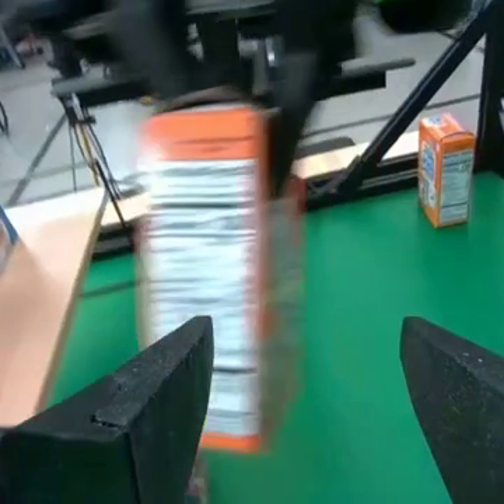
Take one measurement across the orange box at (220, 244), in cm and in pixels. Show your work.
Real size ≈ 12.3 cm
Edges: (220, 105), (220, 448)
Size in the image = 448 − 105 = 343 px
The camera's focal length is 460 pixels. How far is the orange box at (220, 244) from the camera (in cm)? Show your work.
Depth = focal length × real size ÷ size in the image = 460 × 12.3 ÷ 343 = 16.5 cm
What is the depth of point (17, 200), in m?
2.80
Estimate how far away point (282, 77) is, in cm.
17.5
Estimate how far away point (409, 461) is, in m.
0.36
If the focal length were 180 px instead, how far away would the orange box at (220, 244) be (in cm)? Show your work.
Depth = focal length × real size ÷ size in the image = 180 × 12.3 ÷ 343 = 6.5 cm
